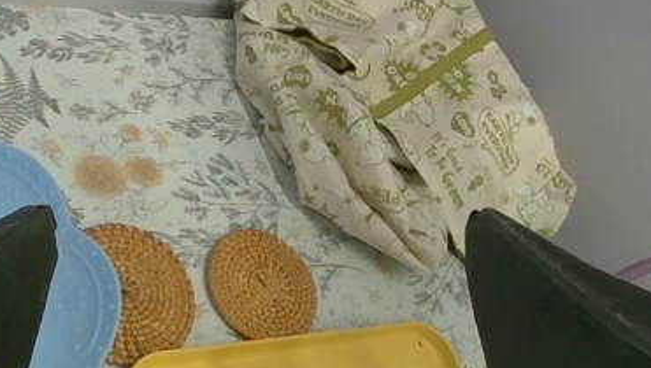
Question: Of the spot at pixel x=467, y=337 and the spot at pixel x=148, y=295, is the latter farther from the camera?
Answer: nope

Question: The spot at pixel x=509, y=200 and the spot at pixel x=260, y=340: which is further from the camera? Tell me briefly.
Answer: The spot at pixel x=509, y=200 lies farther out.

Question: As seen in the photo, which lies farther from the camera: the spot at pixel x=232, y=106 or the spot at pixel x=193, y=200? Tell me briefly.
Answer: The spot at pixel x=232, y=106, by depth.

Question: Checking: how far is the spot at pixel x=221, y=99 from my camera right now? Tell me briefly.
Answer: Somewhere near 70.1 centimetres.

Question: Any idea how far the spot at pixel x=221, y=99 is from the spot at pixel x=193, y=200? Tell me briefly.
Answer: It's about 12.8 centimetres.

